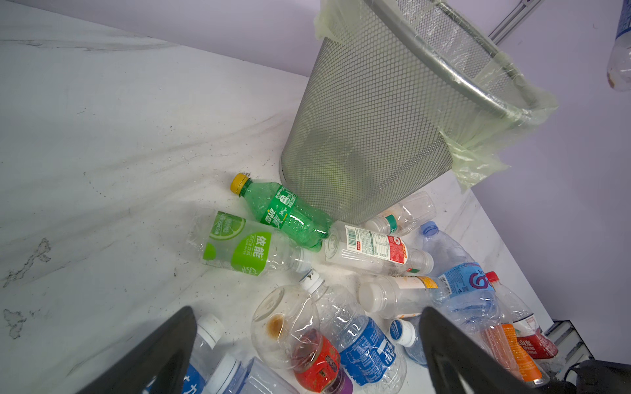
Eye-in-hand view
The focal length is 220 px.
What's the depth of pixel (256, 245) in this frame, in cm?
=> About 27.4cm from the camera.
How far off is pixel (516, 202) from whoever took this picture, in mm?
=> I'd say 662mm.
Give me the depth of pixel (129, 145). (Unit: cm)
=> Pixel (129, 145) sits about 32.6cm away.
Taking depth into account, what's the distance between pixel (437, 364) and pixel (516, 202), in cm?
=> 81.2cm or so.
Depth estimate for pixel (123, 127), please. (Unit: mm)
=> Looks like 334mm.
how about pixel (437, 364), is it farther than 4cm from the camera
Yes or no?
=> yes
